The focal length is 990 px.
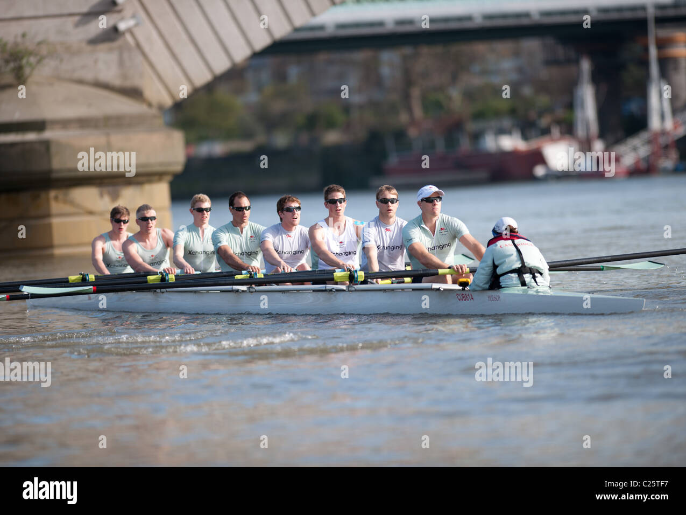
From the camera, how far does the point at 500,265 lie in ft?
33.0

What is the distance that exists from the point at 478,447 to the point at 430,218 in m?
5.51

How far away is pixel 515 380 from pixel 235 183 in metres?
59.5

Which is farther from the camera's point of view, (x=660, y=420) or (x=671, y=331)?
(x=671, y=331)

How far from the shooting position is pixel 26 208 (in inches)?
790

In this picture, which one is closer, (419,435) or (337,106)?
(419,435)

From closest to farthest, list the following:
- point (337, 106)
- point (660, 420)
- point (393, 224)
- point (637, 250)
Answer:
1. point (660, 420)
2. point (393, 224)
3. point (637, 250)
4. point (337, 106)

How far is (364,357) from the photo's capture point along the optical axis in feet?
29.0

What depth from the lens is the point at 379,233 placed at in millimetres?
11663

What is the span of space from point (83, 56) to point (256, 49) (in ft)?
13.0

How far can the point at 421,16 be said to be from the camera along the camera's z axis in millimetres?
49334

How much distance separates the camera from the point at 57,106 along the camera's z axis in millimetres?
19842

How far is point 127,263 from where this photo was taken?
13.6 meters

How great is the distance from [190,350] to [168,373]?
106cm

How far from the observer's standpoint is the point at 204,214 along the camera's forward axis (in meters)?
13.0

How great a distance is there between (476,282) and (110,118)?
1174cm

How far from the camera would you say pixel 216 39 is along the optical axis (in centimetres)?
2137

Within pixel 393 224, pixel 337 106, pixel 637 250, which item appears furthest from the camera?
pixel 337 106

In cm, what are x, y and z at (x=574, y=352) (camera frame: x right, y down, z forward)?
(197, 80, 841)

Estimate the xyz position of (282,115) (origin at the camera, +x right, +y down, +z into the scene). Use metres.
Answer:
(-4.63, -10.79, 75.45)

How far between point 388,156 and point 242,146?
1437 cm

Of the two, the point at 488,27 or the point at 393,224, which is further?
the point at 488,27

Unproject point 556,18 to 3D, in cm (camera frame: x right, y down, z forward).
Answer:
(1113, -1249, 5175)
